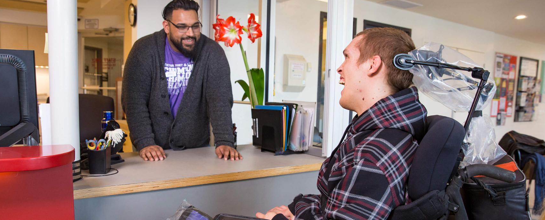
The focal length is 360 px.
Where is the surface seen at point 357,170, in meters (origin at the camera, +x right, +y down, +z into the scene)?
(0.20, 0.15, 0.86)

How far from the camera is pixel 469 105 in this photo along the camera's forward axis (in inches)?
40.1

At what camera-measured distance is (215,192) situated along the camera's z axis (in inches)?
58.5

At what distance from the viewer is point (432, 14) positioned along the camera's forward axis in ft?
18.4

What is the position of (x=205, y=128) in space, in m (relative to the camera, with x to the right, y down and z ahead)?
(-0.42, 0.11, 2.20)

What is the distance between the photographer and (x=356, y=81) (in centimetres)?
106

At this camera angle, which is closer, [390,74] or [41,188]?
[41,188]

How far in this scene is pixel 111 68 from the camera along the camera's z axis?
6.68 meters

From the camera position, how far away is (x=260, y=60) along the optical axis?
2.64m

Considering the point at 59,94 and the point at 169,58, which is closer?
the point at 59,94

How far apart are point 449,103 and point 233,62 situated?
98.9 inches

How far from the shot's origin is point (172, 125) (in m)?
2.04

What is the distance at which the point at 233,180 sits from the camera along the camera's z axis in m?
1.53

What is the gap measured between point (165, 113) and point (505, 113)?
25.5ft

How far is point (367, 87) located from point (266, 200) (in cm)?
84

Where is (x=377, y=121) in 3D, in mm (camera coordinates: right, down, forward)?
(275, 30, 935)

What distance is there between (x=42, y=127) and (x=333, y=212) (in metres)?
1.05

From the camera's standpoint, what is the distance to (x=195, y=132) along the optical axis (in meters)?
2.13

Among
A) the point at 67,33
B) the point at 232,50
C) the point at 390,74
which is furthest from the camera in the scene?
the point at 232,50

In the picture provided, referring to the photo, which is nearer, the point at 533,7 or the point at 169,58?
the point at 169,58

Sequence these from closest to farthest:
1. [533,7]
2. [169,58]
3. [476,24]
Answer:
[169,58], [533,7], [476,24]

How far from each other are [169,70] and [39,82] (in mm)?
5361

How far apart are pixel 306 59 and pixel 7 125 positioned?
8.74 ft
